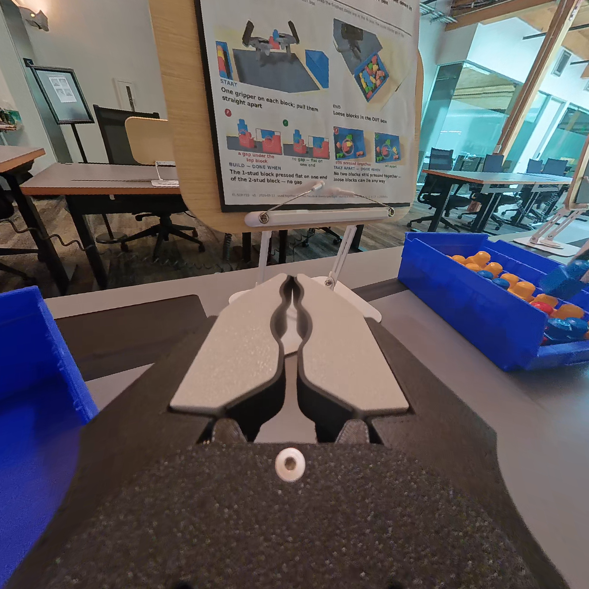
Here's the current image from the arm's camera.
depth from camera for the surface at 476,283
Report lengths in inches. approximately 14.0 inches
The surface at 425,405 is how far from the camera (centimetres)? approximately 6.5 centimetres
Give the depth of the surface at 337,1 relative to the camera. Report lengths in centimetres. approximately 27.0 centimetres
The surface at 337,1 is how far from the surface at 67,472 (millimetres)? approximately 523 millimetres
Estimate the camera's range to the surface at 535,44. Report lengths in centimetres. approximately 461.5 centimetres
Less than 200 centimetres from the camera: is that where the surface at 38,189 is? yes
